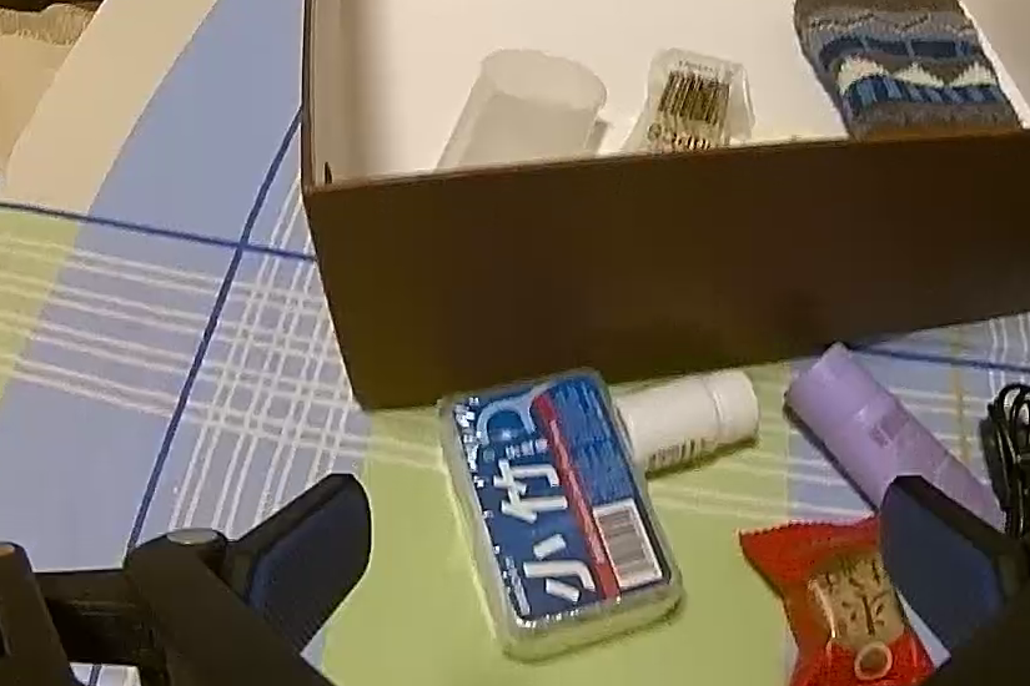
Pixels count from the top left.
Moving the blue tissue pack horizontally to reach the brown box at (x=753, y=270): right or left?
A) left
B) right
Answer:
B
With an aperture of 3 cm, is the gripper wide enough for the blue tissue pack?
A) Yes
B) No
Answer:
B
Compared to the blue tissue pack, which way vertically is the brown box at (x=753, y=270) in the image, down or up?
A) up
B) down
Answer:
A
